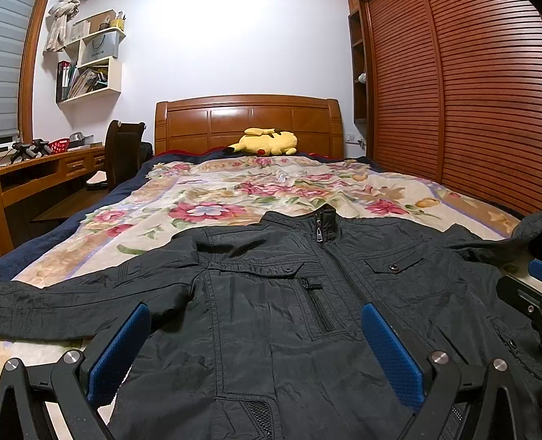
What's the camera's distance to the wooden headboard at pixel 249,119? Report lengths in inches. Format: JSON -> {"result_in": 68}
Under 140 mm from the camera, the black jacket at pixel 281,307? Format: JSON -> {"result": false}
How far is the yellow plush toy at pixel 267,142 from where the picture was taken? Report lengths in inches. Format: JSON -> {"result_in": 62}
